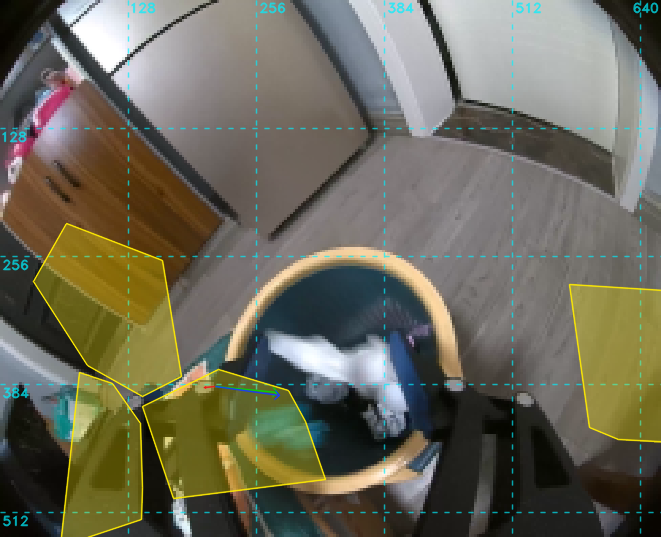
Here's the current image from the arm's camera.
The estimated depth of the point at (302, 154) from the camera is 74.3 centimeters.
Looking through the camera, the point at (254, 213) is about 74.5 centimeters away.
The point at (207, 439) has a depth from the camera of 5.2 centimeters.
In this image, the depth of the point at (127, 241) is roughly 69.6 centimeters.
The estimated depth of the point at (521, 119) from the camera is 61.5 centimeters.
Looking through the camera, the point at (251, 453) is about 20.2 centimeters away.
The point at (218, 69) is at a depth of 45.9 centimeters.
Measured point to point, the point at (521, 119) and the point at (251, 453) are 116.6 centimeters apart.
